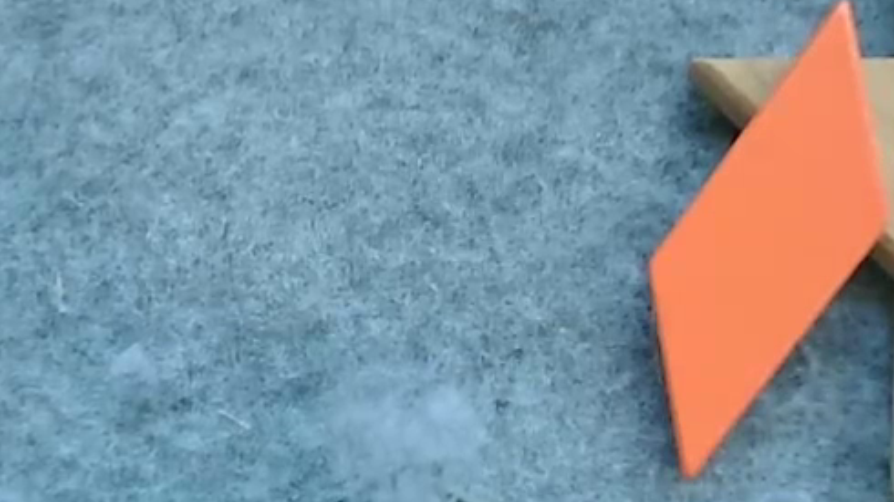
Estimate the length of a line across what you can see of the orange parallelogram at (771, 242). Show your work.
True size ≈ 2.3 cm
Edge pixels: (701, 192), (839, 291)
Size in pixels = √((839 − 701)² + (291 − 192)²) = 170 px
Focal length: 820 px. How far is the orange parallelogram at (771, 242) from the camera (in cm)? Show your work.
Depth = focal length × true size / size in pixels = 820 × 2.3 / 170 = 11.1 cm
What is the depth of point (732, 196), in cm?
11.7
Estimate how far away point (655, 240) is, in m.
0.132
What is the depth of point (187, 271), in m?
0.137
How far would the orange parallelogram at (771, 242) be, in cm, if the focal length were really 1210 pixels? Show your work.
Depth = focal length × true size / size in pixels = 1210 × 2.3 / 170 = 16.4 cm
